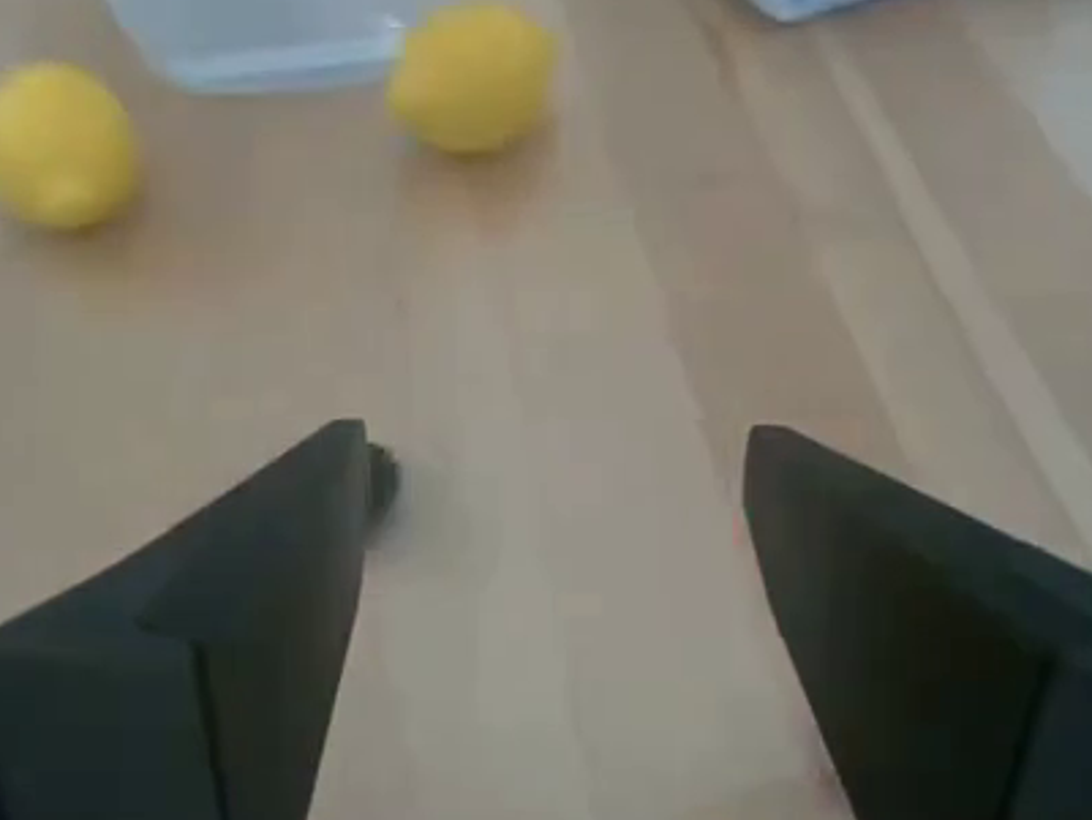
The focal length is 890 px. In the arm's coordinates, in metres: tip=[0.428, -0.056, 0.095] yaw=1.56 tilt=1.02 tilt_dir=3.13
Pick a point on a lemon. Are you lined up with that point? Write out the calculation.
Lemon: at (55, 143)
Going straight down, the gripper lands at: (524, 720)
Gap right in the picture ≈ -0.123 m
Gap up in the picture ≈ 0.136 m
Picture right, in the arm's axes = (cos(yaw), sin(yaw)) = (cos(1.56), sin(1.56)) = (0.011, 1.000)
Picture up, in the arm's axes = (-sin(yaw), cos(yaw)) = (-1.000, 0.011)
Move = gap right × picture right + gap up × picture up = -0.123 × (0.011, 1.000) + 0.136 × (-1.000, 0.011) = (-0.137, -0.122) m
New position = tip + move = (0.428, -0.056) + (-0.137, -0.122) = (0.291, -0.178) m
Length of the move = √((-0.137)² + (-0.122)²) = 0.183 m
Lined up (within 0.02 m)? 0.183 ≥ 0.02, so no
